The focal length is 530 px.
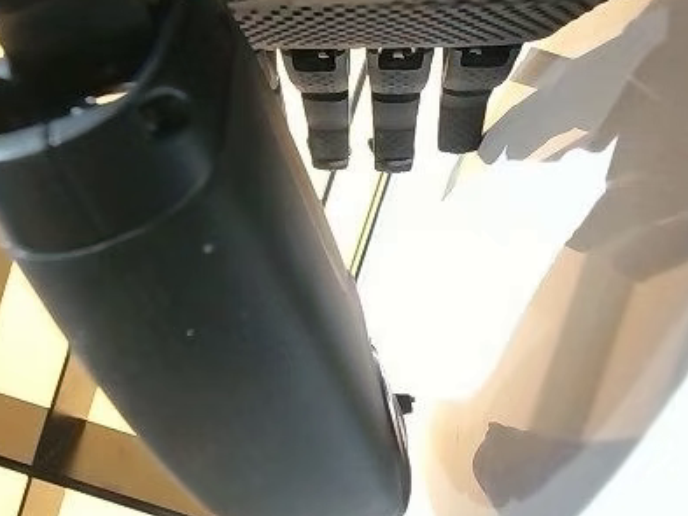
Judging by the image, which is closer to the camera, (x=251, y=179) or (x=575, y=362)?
(x=251, y=179)

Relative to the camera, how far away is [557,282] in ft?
0.363

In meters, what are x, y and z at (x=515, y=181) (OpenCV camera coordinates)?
(0.052, -0.024, 0.162)

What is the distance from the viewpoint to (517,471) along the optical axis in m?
0.110

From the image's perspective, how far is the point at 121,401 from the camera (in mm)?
65

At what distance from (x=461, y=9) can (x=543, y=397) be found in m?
0.075

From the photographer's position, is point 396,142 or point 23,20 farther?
point 396,142

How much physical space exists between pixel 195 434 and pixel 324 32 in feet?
0.193

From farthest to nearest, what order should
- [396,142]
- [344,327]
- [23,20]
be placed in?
[396,142] → [344,327] → [23,20]

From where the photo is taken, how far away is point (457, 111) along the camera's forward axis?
0.145 m

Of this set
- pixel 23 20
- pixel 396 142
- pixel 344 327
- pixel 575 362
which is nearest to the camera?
pixel 23 20

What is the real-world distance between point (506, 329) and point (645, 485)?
2.08 inches

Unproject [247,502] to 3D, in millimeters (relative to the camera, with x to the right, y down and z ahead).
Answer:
(-14, 36, 79)

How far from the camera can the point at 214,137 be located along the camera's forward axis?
5.0 centimetres

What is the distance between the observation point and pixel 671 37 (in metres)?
0.100

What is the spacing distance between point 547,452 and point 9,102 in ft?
0.329

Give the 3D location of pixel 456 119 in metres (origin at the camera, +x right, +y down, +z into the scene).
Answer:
(0.032, -0.039, 0.149)

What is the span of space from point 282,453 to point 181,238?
3.7cm

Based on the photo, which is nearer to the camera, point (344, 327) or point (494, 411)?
point (344, 327)

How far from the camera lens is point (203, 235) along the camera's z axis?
5.3 cm

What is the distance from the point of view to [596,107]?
122mm

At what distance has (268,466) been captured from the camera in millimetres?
75
